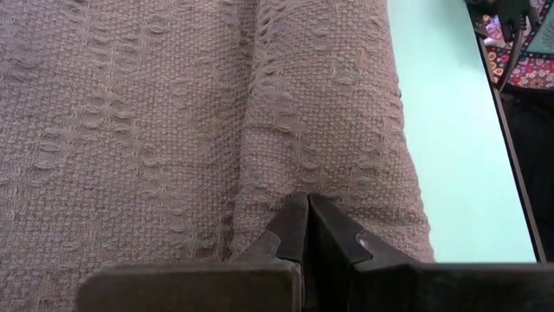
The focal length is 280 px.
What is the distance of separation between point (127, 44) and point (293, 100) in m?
0.09

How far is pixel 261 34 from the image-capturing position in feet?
0.41

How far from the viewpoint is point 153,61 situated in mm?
133

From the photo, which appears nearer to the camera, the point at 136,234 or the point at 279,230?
the point at 279,230

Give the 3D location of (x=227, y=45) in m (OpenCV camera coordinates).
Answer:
(-0.027, -0.058, 0.144)

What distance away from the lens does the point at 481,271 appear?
0.04m

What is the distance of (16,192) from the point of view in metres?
0.11

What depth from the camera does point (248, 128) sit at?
11.6 centimetres

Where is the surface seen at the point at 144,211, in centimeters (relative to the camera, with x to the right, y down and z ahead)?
(-5.5, 2.1, 11.4)

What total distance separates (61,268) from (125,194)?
0.03m

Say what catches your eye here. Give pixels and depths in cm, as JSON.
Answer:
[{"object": "roll", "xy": [328, 165], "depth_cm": 10.4}]

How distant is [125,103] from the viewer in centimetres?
12.5

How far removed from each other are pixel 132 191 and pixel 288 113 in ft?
0.23

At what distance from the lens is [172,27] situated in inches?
5.47

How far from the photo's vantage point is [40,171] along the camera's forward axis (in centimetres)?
11.0

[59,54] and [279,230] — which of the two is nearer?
[279,230]

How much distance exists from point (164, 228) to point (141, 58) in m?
0.08
